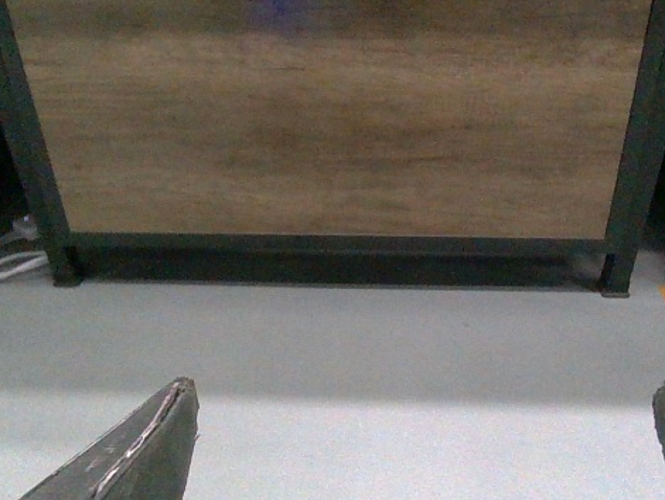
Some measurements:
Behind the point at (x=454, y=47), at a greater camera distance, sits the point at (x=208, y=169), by 14 centimetres.
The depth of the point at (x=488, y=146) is 89 centimetres.
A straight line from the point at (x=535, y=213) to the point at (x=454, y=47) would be 31 centimetres long.
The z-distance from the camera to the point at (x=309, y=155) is 93 centimetres.
